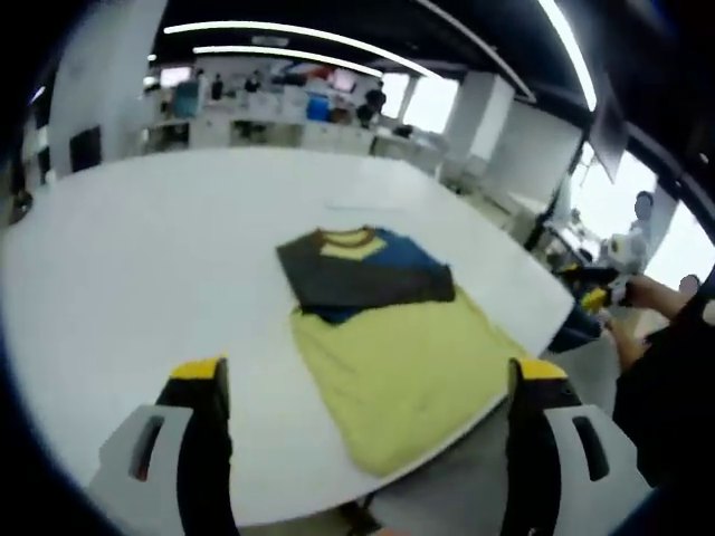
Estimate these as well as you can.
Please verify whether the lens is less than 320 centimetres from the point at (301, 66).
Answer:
no
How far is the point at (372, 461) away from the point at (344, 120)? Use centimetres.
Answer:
Somewhere around 273.6 centimetres.
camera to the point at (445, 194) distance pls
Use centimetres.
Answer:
It's roughly 104.7 centimetres from the lens.
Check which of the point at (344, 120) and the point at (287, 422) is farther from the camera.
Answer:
the point at (344, 120)
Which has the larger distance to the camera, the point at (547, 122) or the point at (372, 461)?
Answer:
Looks like the point at (547, 122).
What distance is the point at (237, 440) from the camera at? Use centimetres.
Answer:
Depth: 16.4 centimetres.
